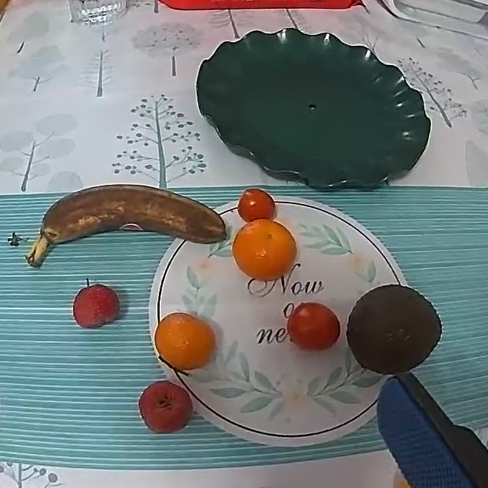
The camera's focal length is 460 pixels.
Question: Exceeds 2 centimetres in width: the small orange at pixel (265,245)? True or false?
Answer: True

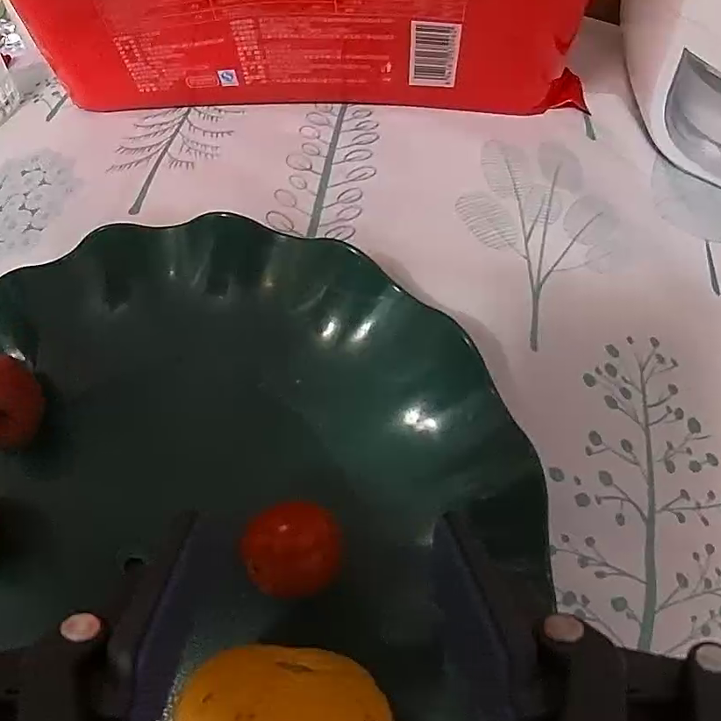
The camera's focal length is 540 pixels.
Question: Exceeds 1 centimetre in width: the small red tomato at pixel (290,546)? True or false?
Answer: True

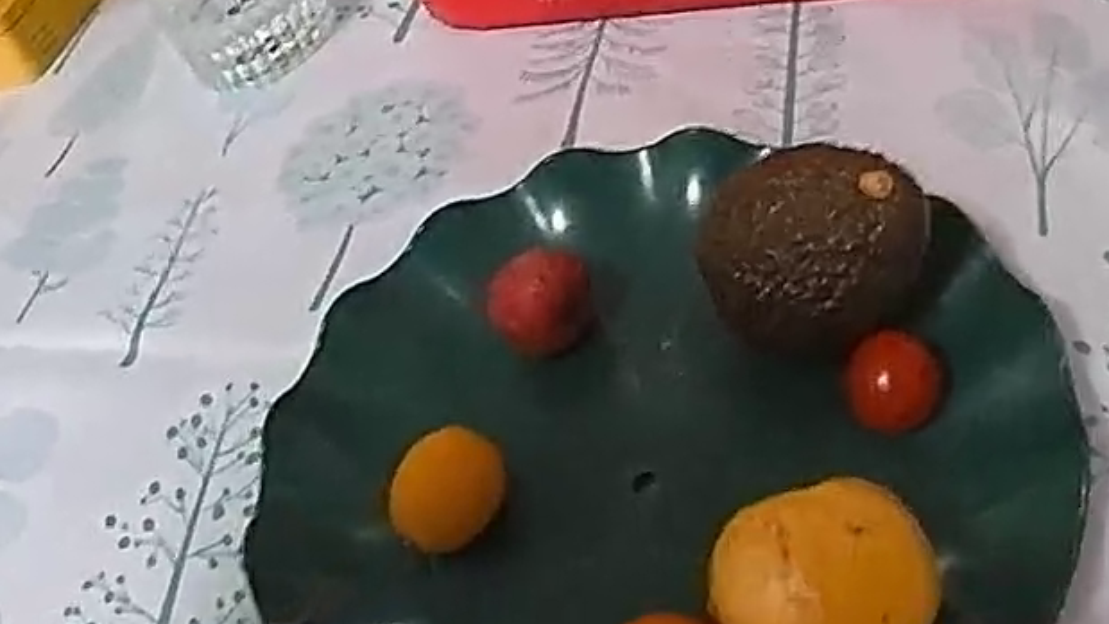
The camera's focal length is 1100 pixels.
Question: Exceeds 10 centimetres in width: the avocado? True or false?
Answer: False

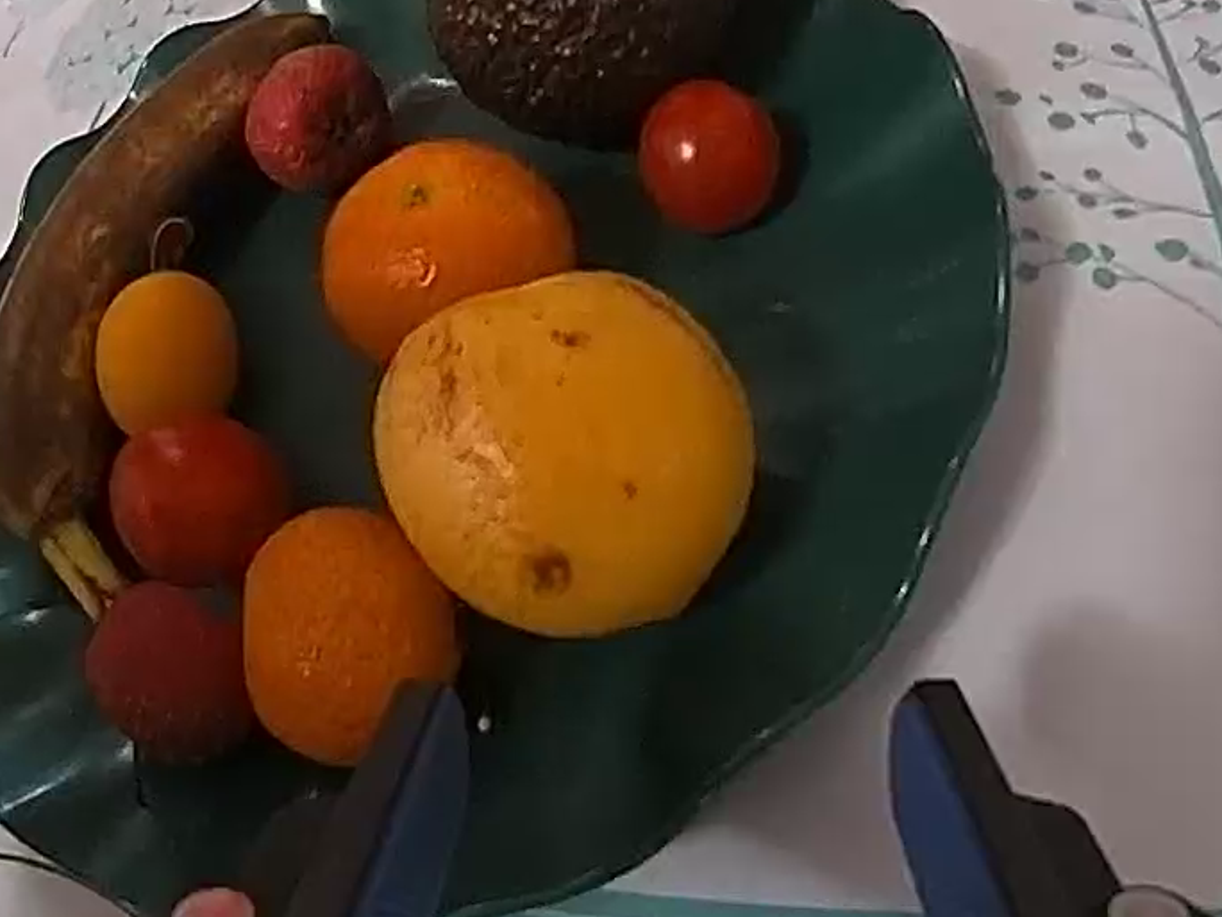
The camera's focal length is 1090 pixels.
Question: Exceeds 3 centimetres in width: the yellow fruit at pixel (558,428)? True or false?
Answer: True

